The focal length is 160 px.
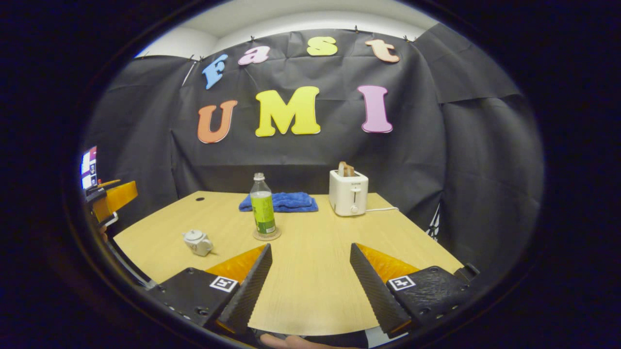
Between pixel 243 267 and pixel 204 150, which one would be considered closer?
pixel 243 267

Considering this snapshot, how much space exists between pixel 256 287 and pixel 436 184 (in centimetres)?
94.2

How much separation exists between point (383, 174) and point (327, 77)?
27.50 inches

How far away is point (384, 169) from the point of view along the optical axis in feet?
2.502

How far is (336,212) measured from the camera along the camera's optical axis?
59.9 cm

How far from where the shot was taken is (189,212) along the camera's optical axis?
56.8cm

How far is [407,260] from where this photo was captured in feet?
0.945

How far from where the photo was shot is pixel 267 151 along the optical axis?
32.37 inches

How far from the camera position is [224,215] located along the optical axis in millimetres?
578

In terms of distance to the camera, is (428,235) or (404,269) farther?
(428,235)

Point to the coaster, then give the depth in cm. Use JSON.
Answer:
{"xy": [267, 236], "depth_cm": 44.7}

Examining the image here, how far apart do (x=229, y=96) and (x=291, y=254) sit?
108.9 centimetres

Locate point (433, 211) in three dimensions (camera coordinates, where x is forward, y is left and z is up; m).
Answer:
(0.691, -0.717, -0.222)

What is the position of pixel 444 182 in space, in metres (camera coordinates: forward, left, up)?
(0.637, -0.746, -0.023)

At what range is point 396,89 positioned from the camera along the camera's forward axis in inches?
25.08

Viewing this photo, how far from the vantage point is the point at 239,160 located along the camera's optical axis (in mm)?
850

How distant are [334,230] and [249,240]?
0.910 feet

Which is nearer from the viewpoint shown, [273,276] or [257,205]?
[273,276]
